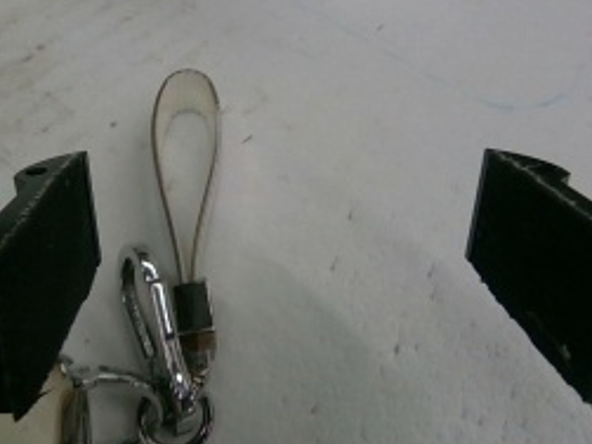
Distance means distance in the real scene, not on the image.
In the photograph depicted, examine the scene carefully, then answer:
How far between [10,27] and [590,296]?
0.20m

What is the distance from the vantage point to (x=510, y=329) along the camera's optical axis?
0.481ft

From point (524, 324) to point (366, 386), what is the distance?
46 millimetres

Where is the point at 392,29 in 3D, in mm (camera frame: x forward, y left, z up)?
(217, -40, 80)

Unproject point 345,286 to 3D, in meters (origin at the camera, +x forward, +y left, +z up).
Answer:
(0.145, -0.013, -0.018)

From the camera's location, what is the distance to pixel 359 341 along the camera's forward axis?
137 millimetres

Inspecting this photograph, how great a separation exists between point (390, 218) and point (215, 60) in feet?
0.29

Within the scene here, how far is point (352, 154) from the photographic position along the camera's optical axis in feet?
0.57

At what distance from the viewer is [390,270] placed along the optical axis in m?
0.15

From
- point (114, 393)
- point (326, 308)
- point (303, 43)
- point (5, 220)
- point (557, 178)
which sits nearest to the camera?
point (5, 220)

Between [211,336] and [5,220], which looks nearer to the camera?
[5,220]

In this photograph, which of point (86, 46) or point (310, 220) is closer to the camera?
point (310, 220)

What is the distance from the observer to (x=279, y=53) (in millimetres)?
196

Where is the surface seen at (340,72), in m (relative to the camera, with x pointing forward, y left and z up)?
(0.196, -0.016, 0.057)

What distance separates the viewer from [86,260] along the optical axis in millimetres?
99

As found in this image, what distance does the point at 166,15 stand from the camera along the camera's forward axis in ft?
0.65

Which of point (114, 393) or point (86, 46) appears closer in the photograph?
point (114, 393)

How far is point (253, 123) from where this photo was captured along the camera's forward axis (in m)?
0.17

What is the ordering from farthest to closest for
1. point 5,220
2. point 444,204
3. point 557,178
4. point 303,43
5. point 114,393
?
1. point 303,43
2. point 444,204
3. point 114,393
4. point 557,178
5. point 5,220

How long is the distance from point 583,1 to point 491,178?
0.20 meters

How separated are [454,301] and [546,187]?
0.205 ft

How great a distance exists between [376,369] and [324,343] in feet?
0.05

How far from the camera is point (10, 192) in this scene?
141 mm
